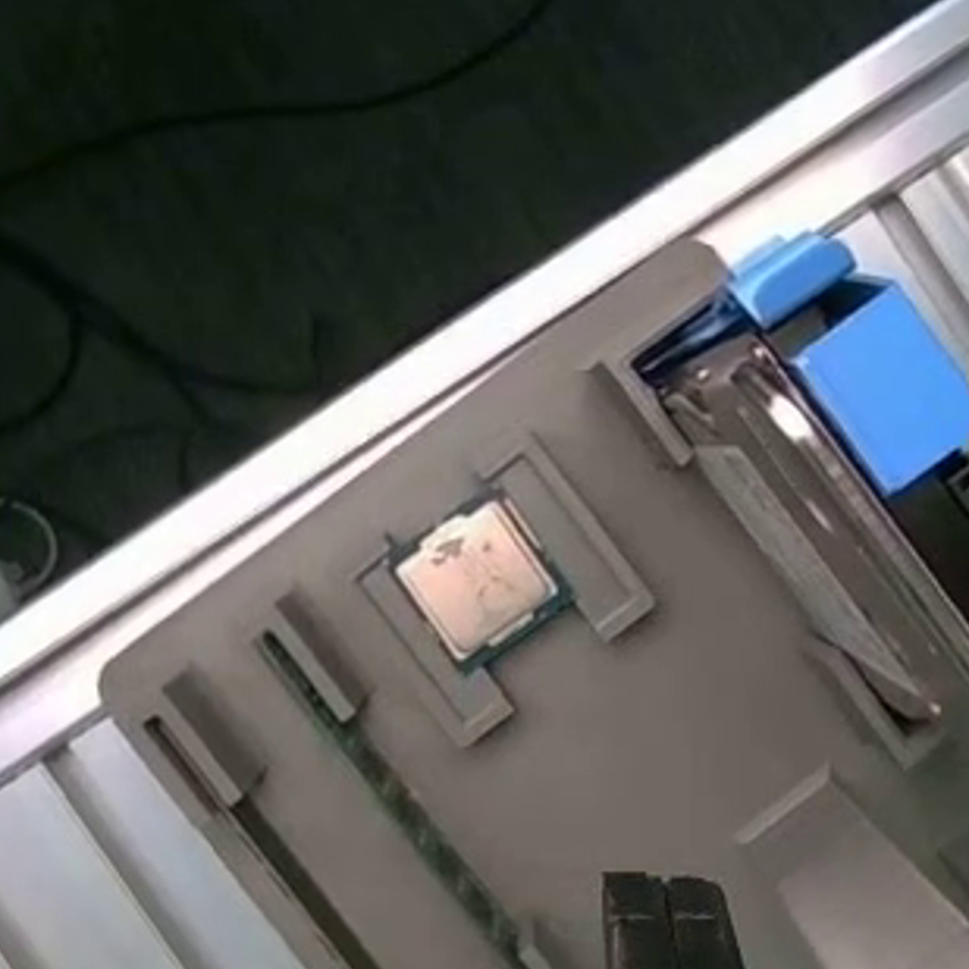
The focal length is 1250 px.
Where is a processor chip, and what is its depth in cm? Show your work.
Position in the image: (478, 578)
Edge pixels: (442, 526), (517, 634)
Size in pixels = √((517 − 442)² + (634 − 526)²) = 131 px
Physical size ≈ 3.5 cm
Distance = focal length × physical size ÷ size in pixels = 1250 × 3.5 ÷ 131 = 33.4 cm
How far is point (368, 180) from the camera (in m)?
1.139
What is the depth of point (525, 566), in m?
0.327
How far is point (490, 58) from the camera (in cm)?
114.1
